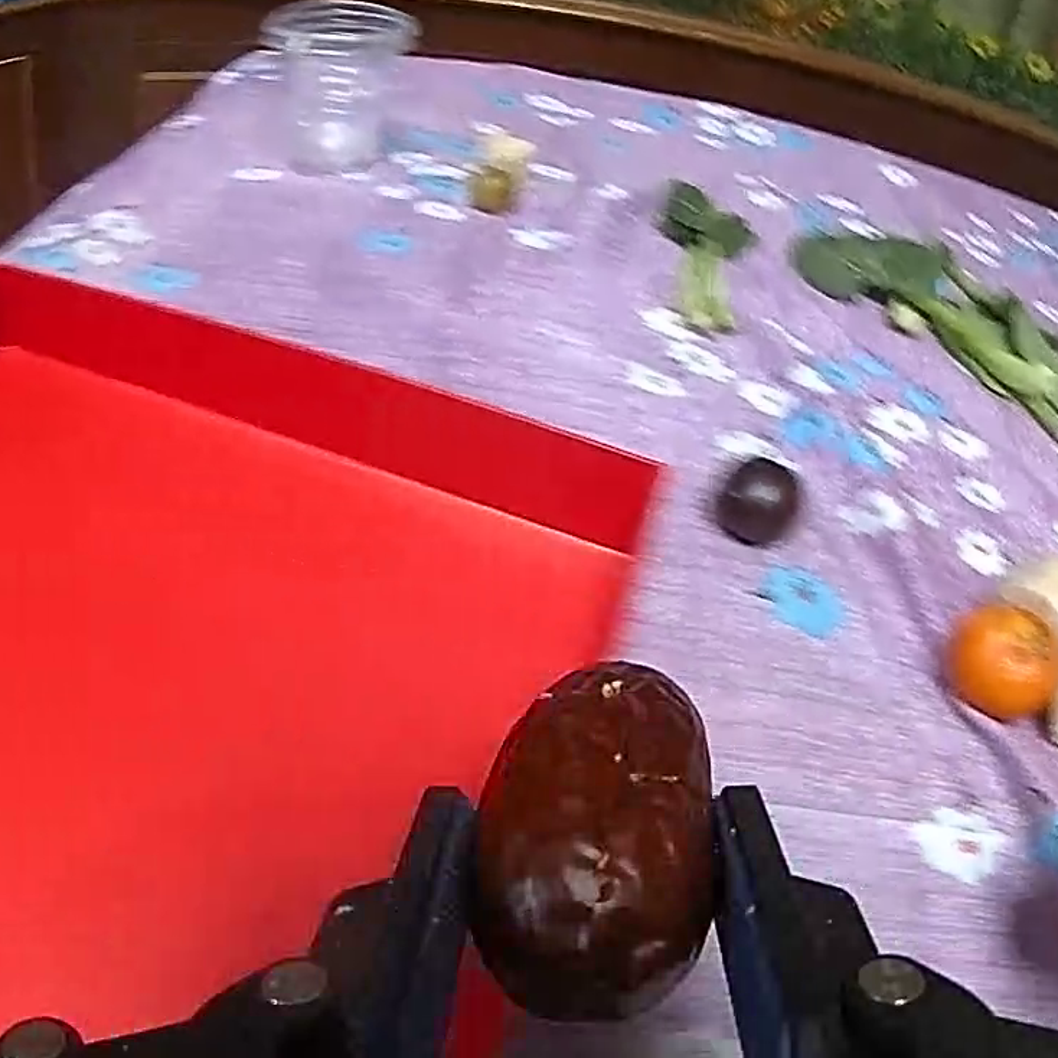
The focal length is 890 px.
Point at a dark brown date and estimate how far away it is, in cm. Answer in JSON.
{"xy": [597, 836], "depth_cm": 10.1}
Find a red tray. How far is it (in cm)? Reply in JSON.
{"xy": [309, 418], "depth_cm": 24.8}
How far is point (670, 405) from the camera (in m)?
0.316
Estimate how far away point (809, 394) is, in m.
0.337
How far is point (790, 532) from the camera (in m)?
0.279
